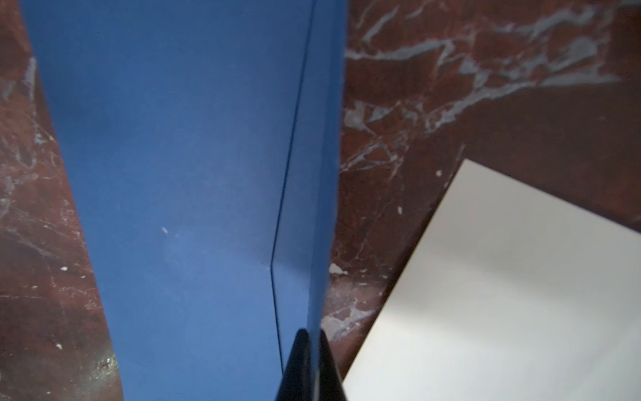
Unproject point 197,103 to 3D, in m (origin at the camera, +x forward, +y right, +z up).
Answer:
(0.087, -0.046, 0.033)

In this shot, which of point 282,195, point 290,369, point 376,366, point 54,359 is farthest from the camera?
point 54,359

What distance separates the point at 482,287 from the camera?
0.10 meters

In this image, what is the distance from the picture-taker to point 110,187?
0.10 m

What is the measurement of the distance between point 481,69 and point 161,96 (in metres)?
0.11

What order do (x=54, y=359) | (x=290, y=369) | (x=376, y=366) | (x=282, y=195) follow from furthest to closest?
(x=54, y=359)
(x=376, y=366)
(x=282, y=195)
(x=290, y=369)

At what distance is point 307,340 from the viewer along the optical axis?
8.5 centimetres

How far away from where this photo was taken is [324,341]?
86mm

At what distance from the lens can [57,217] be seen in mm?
109

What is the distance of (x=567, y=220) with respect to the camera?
9.3 cm

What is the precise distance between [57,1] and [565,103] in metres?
0.17

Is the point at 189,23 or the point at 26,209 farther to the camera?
the point at 26,209

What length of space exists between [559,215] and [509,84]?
49mm

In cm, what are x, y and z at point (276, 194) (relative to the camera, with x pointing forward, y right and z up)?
(9.7, -1.8, 0.2)

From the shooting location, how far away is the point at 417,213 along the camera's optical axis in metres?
0.10

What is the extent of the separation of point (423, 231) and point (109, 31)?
0.13 metres

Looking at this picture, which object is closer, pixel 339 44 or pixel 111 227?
pixel 339 44

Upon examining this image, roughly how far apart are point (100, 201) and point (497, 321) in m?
0.18

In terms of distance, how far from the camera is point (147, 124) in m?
0.09

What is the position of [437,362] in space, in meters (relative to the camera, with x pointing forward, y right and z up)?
(0.115, 0.054, -0.070)

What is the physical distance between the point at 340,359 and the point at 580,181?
0.12 m

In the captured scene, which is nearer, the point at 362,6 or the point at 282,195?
the point at 362,6

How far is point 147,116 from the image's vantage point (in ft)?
0.29
